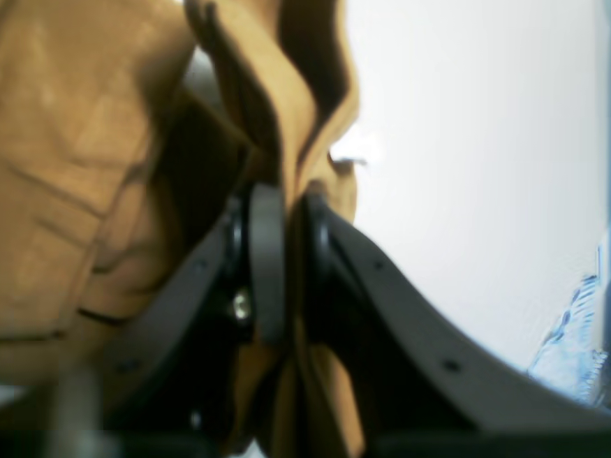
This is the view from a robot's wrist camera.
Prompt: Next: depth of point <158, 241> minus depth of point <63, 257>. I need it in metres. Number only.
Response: 0.030

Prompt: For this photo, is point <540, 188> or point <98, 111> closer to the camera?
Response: point <98, 111>

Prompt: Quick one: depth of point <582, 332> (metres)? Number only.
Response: 0.824

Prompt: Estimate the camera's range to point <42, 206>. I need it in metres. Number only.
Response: 0.131

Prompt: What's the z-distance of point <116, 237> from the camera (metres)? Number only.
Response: 0.152

